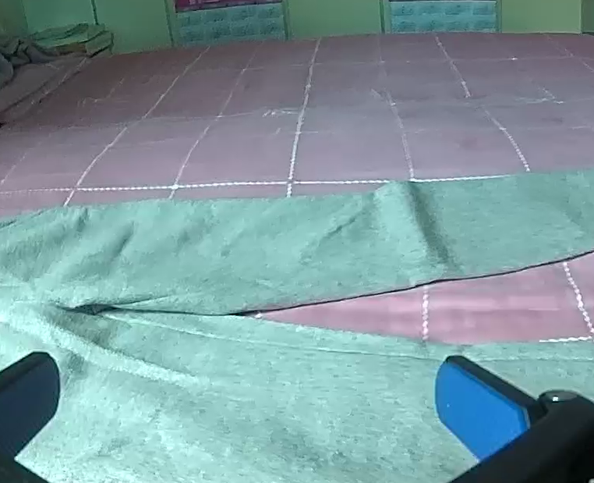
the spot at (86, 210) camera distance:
27.7 inches.
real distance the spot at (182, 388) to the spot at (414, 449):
7.4 inches.
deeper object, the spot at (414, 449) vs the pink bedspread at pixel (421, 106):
The pink bedspread at pixel (421, 106).
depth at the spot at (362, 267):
22.8 inches.
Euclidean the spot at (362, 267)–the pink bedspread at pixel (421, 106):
18.0 inches.
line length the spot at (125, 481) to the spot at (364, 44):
48.5 inches.
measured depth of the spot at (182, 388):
17.6 inches.
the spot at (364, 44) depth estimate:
54.0 inches.
